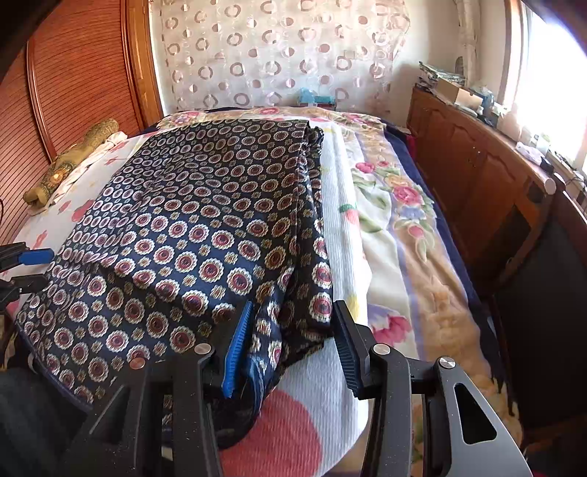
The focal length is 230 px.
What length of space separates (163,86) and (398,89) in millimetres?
2241

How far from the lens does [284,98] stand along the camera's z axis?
1.74 meters

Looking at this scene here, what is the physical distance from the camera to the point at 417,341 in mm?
317

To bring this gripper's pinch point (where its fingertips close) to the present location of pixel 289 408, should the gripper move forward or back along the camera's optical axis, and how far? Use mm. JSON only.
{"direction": "back", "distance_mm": 50}

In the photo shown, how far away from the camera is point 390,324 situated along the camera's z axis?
1.128ft

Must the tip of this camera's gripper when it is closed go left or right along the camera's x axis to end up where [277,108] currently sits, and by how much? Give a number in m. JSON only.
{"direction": "left", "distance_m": 0.123}

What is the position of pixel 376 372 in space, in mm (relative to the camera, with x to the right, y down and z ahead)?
(28, 42, 68)

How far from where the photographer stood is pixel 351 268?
126 mm

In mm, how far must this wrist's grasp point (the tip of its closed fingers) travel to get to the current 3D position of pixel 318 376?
46

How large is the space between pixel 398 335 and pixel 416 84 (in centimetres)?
209.0

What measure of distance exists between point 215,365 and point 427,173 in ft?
5.95

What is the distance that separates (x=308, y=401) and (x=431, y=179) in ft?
5.65

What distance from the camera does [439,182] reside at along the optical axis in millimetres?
1292

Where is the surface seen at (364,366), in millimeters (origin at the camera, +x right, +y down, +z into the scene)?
(23, 39, 68)

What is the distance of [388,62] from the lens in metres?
1.32

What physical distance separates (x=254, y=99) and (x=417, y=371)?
2.24m

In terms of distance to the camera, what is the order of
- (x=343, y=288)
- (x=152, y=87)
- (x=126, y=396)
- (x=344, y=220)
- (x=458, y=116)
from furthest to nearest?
(x=152, y=87), (x=458, y=116), (x=344, y=220), (x=343, y=288), (x=126, y=396)

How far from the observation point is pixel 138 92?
934 millimetres

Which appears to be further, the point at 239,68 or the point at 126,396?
the point at 239,68

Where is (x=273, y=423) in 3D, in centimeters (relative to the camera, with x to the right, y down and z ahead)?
(-0.9, 7.1, 7.5)

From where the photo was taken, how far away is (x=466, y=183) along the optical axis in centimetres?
101.0

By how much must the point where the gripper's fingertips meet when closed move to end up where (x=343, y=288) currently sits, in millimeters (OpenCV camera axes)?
(24, -16, -11)

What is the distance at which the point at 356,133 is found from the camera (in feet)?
3.52

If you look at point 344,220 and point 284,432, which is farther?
point 344,220

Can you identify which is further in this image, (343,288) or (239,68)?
(239,68)

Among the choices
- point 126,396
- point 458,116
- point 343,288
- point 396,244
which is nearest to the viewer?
point 126,396

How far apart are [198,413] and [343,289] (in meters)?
0.09
